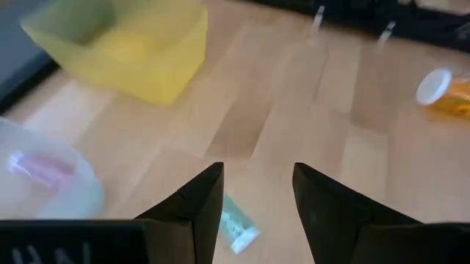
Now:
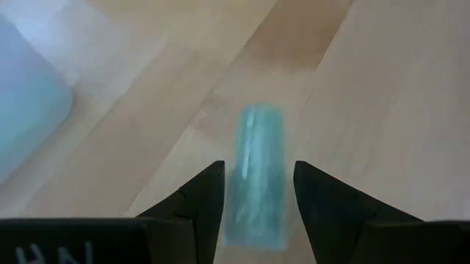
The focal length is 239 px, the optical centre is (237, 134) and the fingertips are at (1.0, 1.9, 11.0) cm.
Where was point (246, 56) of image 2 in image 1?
[212, 149]
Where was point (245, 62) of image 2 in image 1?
[212, 154]
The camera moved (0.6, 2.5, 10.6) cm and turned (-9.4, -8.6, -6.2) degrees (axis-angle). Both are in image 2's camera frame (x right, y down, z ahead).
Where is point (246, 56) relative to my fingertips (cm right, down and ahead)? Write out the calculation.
Same point in image 1: (212, 149)
Lens distortion: small
With the camera's turn undone = (212, 149) rotated by (9.4, 8.6, 6.2) degrees = (249, 109)
Disparity in y = 109 − 56 = 53 px
Pixels from centre = 109 − 134 = -25 px
Depth = (focal length × move down − pixels from centre × move ahead) ÷ disparity = (239 × 2.5 − (-25) × 10.6) ÷ 53 = (597.5 − (-265)) ÷ 53 = 862.5 ÷ 53 = 16.3 cm
Right of the camera = (x − centre x) × depth ÷ focal length = (246 − 237) × 16.3 ÷ 239 = 0.6 cm
Down from the camera = (y − centre y) × depth ÷ focal length = (56 − 134) × 16.3 ÷ 239 = -5.3 cm
Offset = (right, down, depth) − fingertips = (0.6, -5.3, 16.3) − (1.0, 1.9, 11.0) = (-0.4, -7.2, 5.3) cm
Between the fingers? no
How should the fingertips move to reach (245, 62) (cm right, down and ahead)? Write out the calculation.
Same point in image 1: (212, 154)
Lens distortion: small
With the camera's turn undone = (212, 154) rotated by (9.4, 8.6, 6.2) degrees = (248, 114)
Disparity in y = 114 − 62 = 52 px
Pixels from centre = 114 − 134 = -20 px
Depth = (focal length × move down − pixels from centre × move ahead) ÷ disparity = (239 × 2.5 − (-20) × 10.6) ÷ 52 = (597.5 − (-212)) ÷ 52 = 809.5 ÷ 52 = 15.6 cm
Right of the camera = (x − centre x) × depth ÷ focal length = (245 − 237) × 15.6 ÷ 239 = 0.5 cm
Down from the camera = (y − centre y) × depth ÷ focal length = (62 − 134) × 15.6 ÷ 239 = -4.7 cm
Offset = (right, down, depth) − fingertips = (0.5, -4.7, 15.6) − (1.0, 1.9, 11.0) = (-0.5, -6.6, 4.6) cm
Between the fingers? no
